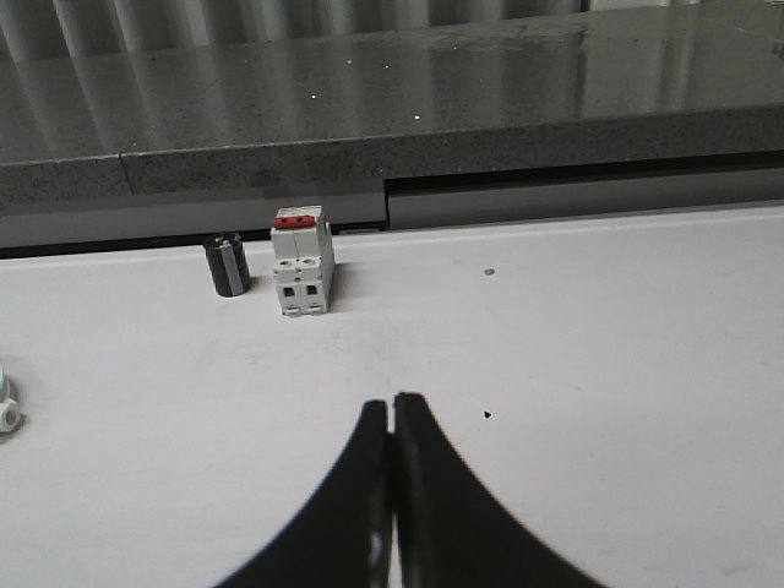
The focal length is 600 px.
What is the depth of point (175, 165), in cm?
53.1
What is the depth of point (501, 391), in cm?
36.8
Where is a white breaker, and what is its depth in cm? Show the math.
Pixel: (303, 261)
Opposite edges: (299, 207), (307, 314)
Size in the image = sqrt((307 - 299)**2 + (314 - 207)**2) = 107 px
Actual size ~ 8.1 cm
Depth = focal length * actual size / size in the image = 600 * 8.1 / 107 = 45.4 cm
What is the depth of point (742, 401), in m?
0.34
